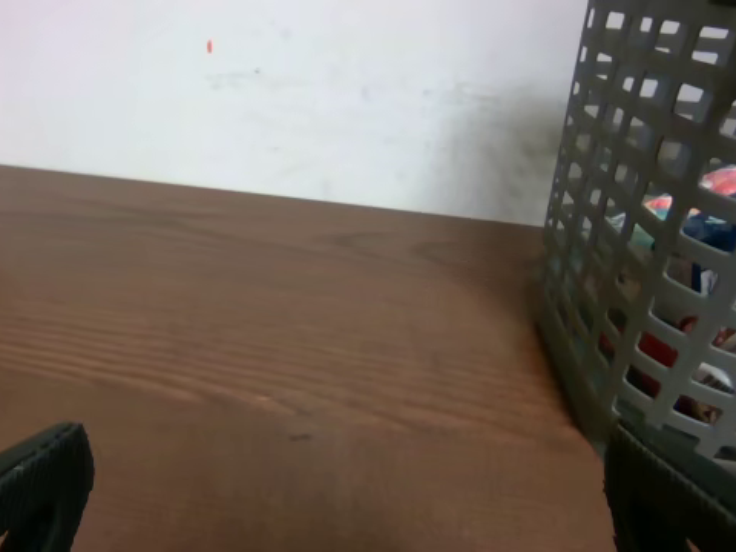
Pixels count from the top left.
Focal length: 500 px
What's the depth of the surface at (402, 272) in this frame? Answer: 19.4 inches
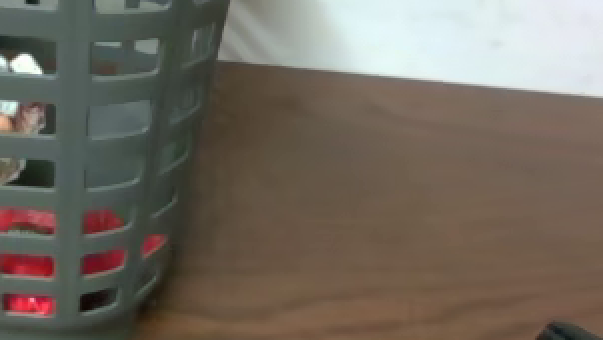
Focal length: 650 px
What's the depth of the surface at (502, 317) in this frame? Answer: 15.2 inches
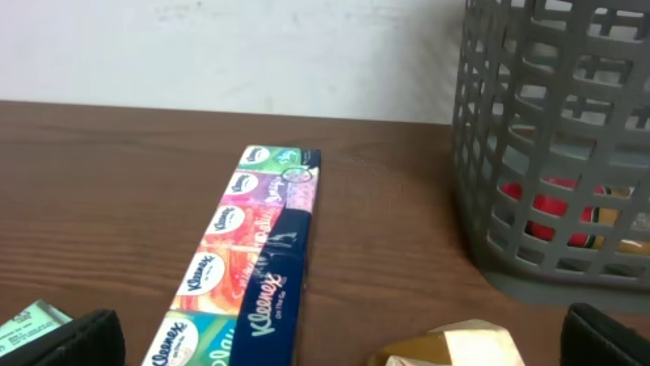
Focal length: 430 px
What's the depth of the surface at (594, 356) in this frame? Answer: 2.8 inches
